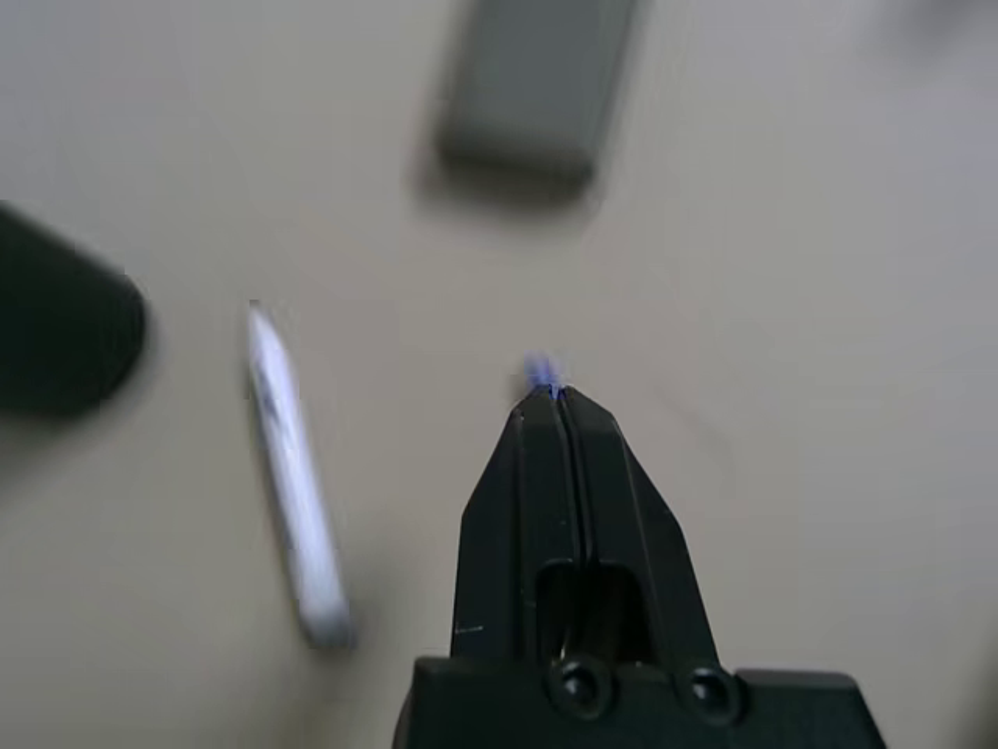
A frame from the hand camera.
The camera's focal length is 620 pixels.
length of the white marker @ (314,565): 13 centimeters
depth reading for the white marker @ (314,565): 21 centimeters
